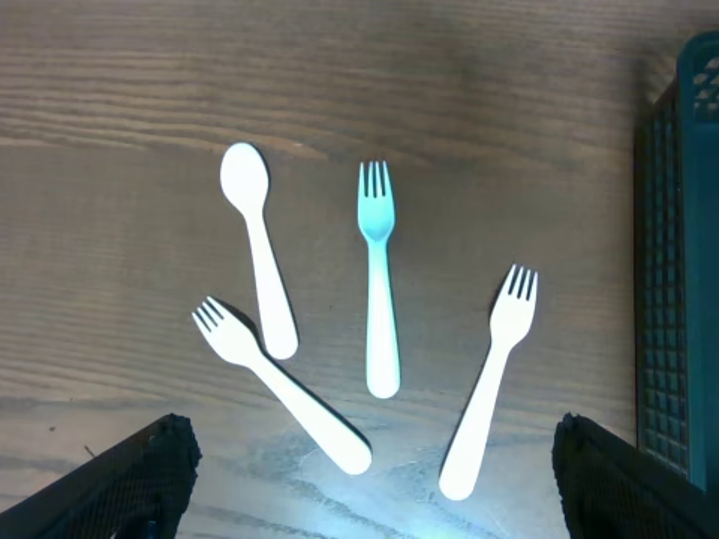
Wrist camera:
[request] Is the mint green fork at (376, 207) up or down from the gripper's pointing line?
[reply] down
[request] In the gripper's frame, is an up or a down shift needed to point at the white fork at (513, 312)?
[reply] down
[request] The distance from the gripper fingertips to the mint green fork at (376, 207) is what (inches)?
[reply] about 10.1 inches
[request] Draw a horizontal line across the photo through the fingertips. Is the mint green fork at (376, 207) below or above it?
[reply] above
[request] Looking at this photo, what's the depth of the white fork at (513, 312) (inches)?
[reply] about 12.8 inches
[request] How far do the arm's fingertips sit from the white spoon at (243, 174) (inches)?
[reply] about 11.5 inches
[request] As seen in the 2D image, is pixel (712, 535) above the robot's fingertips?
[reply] no
